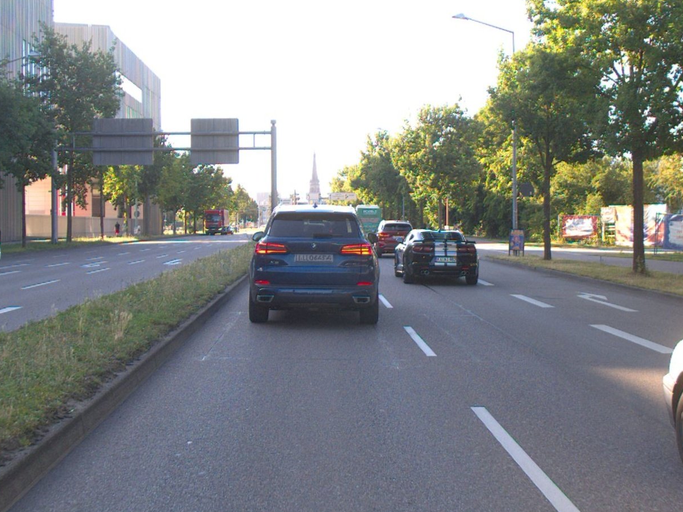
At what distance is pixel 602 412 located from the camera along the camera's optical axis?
24.9ft

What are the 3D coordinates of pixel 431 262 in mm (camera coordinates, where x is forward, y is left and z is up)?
(22061, -2166, -144)

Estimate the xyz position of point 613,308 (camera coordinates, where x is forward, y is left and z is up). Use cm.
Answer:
(1687, -499, -92)

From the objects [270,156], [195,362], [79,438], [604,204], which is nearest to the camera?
[79,438]

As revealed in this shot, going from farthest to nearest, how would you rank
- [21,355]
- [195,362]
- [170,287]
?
[170,287]
[195,362]
[21,355]

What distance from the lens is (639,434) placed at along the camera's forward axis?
6.84 m

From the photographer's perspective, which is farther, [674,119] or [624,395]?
[674,119]

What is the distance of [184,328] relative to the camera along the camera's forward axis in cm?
1170

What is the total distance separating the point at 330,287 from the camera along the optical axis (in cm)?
1269

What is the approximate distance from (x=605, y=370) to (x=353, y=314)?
14.6 ft

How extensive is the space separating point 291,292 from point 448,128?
52721 mm

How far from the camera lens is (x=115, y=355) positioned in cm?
882

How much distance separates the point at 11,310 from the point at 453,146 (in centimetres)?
4903

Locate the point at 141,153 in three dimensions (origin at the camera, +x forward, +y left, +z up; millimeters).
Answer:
(61468, 13513, 6585)

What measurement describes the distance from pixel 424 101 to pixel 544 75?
40086 mm

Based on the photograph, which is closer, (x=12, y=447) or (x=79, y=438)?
(x=12, y=447)

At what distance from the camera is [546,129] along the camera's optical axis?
34278 mm

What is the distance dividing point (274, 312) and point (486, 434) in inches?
275

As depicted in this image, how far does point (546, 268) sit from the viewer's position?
29428mm

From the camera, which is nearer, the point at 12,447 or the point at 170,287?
the point at 12,447

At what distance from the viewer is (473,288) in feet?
71.6

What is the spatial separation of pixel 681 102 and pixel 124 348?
18.4 metres

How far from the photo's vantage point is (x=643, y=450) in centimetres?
634
